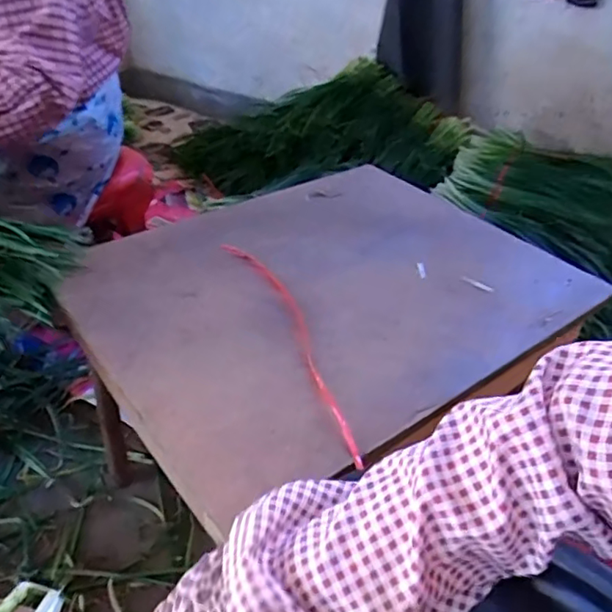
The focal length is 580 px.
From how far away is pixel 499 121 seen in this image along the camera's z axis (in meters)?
1.735

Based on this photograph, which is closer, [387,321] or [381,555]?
[381,555]

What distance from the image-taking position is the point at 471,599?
0.377 metres

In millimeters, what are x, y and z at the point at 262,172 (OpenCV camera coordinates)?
(-121, -369, 1594)

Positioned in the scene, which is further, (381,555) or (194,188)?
(194,188)

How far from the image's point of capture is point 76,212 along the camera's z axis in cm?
106.2

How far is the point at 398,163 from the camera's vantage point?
1534 mm

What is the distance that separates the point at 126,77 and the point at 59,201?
5.445 ft

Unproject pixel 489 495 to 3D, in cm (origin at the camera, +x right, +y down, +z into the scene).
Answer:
(10.3, 10.6, 32.3)

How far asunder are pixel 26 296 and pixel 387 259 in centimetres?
44.8

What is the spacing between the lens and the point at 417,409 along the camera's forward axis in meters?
0.562

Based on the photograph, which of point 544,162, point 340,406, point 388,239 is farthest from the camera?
point 544,162

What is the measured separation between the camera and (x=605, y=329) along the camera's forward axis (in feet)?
3.518

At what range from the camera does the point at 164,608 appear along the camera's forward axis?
1.229 feet

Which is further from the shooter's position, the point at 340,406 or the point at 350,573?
the point at 340,406

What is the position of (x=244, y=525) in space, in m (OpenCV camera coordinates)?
(-0.039, 0.141, 0.371)

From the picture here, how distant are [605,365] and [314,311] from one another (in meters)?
0.394

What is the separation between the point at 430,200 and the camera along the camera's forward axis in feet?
2.973

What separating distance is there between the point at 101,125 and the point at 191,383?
0.628 m

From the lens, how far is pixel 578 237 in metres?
1.281

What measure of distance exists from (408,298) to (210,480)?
33.4 centimetres

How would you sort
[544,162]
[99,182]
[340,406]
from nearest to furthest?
[340,406] < [99,182] < [544,162]

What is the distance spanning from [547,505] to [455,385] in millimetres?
288
